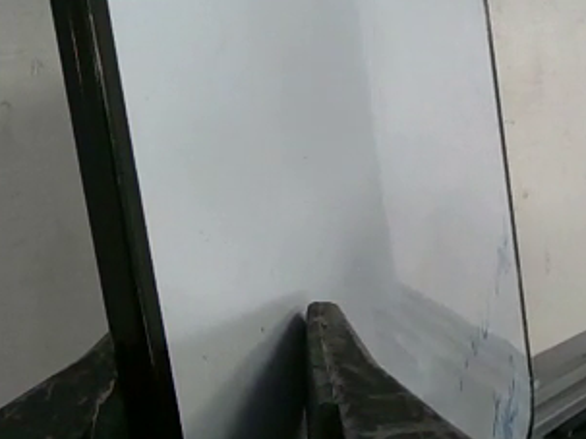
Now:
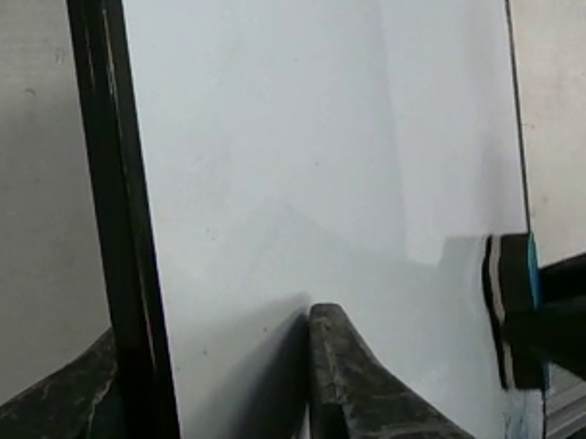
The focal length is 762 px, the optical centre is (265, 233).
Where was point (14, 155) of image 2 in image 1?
out of view
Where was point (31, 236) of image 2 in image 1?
[11, 251]
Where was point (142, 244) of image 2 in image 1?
moved
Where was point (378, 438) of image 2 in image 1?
on the gripper
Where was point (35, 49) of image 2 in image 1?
[10, 61]
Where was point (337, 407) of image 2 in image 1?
on the gripper
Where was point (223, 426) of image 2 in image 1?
on the gripper
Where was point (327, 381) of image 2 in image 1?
on the gripper
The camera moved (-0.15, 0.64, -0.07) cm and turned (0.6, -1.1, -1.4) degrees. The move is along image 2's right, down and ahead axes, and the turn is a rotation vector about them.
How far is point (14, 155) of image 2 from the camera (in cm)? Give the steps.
In image 1: out of view, so can't triangulate
Depth ~ 28.3 cm
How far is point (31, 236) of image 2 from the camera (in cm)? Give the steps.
In image 1: (11, 251)
Lens distortion: small
Corrected for the turn = (11, 251) rotated by (-0.6, 1.1, 1.4) degrees = (27, 253)
Parallax in y = 253 - 236 = 17 px
Pixels from centre = 253 - 233 = 20 px
Depth = (focal length * move down - pixels from centre * move ahead) / parallax = (762 * 0.64 - 20 * (-0.07)) / 17 = (487.68 - (-1.4)) / 17 = 489.08 / 17 = 28.8 cm
